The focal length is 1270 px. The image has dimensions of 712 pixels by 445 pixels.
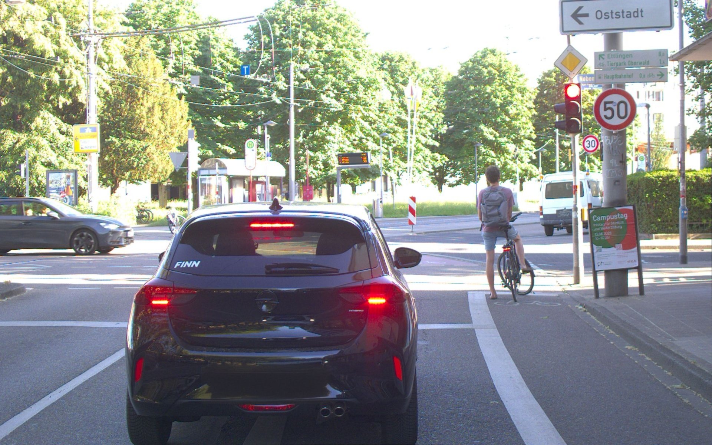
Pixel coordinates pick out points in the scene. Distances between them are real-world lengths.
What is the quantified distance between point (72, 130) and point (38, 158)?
206 centimetres

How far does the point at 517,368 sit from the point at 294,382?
4.45m

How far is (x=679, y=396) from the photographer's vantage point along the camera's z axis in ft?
31.2

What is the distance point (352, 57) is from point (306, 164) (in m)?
7.02

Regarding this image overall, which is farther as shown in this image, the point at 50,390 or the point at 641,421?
the point at 50,390

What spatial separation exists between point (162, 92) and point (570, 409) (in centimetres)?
5565

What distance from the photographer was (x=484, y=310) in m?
16.3

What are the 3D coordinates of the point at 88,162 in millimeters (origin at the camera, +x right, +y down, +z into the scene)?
(-12737, -2620, 61090)

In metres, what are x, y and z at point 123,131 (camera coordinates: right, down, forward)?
(-11.52, -4.32, 63.67)

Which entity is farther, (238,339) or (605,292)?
(605,292)

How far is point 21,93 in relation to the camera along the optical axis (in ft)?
193

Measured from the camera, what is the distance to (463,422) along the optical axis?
335 inches

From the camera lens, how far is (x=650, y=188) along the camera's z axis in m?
37.2

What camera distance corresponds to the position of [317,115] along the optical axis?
76319 mm

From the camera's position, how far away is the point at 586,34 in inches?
687

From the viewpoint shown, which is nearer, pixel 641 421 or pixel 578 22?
pixel 641 421

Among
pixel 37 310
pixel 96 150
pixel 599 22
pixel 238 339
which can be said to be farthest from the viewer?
pixel 96 150

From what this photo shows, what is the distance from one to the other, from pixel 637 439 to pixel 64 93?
2136 inches

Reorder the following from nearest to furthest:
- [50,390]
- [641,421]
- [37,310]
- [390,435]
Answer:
[390,435], [641,421], [50,390], [37,310]

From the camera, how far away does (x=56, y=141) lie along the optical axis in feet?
195

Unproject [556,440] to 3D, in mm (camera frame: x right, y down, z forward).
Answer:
(1247, 1361, 7812)

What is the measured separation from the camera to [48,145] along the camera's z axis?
59.9 m

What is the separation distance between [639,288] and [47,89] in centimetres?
4425
